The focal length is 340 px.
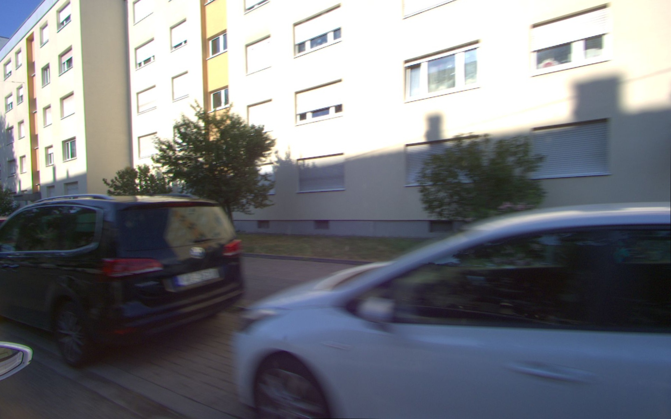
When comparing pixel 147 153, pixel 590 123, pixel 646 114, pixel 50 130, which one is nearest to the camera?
pixel 646 114

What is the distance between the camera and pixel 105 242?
3234 millimetres

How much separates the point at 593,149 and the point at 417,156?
190 inches

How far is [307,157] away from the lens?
14470 mm

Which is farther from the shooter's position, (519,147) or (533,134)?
(533,134)

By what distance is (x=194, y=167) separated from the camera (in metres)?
11.9

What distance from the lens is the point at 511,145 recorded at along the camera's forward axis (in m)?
9.20

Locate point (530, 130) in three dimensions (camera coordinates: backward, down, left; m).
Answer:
(-9.62, -2.32, -5.46)

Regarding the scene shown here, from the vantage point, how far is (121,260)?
3.23 metres

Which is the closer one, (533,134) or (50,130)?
(533,134)

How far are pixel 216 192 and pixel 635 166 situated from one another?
40.0 ft

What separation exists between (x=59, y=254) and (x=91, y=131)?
2206cm

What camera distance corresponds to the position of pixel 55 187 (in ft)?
82.8

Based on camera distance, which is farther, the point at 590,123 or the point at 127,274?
the point at 590,123

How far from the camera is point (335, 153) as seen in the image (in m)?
13.5

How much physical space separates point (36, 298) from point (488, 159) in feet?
35.5

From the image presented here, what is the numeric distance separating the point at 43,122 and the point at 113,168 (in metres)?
8.94

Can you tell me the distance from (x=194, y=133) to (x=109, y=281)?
354 inches

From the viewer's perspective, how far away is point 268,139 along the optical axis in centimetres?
1211

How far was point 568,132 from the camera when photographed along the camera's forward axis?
9.23 metres

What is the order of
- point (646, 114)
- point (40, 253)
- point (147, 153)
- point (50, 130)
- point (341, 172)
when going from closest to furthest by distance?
point (40, 253) → point (646, 114) → point (341, 172) → point (147, 153) → point (50, 130)

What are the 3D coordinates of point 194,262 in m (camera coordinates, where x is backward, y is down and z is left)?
(-3.71, 0.48, 1.53)

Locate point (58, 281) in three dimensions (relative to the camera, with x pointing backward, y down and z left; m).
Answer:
(-3.52, 0.65, 2.85)
